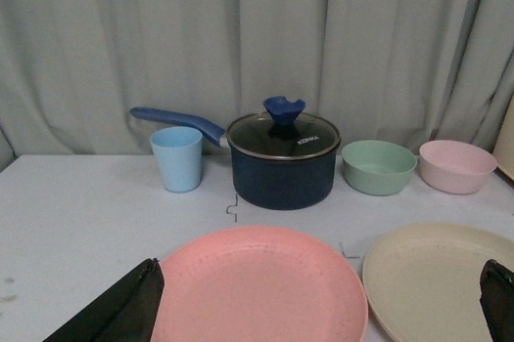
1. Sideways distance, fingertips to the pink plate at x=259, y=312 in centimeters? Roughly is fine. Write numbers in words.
left three centimetres
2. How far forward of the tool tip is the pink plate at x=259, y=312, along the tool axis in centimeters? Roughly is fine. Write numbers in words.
twenty-one centimetres
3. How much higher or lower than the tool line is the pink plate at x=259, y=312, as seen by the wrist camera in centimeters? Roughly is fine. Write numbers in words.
down twenty-six centimetres
